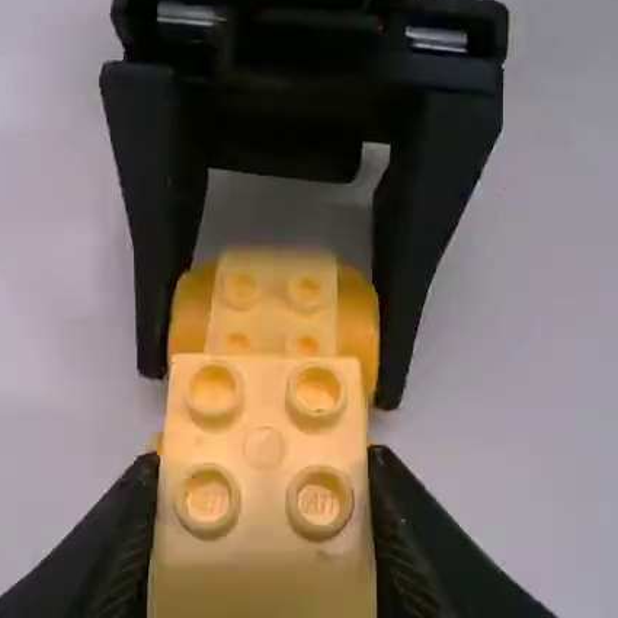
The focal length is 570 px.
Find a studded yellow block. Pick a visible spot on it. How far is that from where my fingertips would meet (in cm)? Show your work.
Where the fingertips would meet: pixel (265, 480), depth ≈ 9.5 cm
Studded yellow block: pixel (261, 534), depth ≈ 8.1 cm
Ahead = object depth − fingertip depth = 8.1 − 9.5 = -1.4 cm
Right of the fingertips ≈ -0.1 cm
Down from the fingertips ≈ 0.3 cm
Straight-line distance = √(ahead² + right² + down²) = √((-1.4)² + (-0.1)² + 0.3²) = 1.4 cm
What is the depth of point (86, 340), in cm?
18.3
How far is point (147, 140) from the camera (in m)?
0.14
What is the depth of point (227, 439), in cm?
8.8
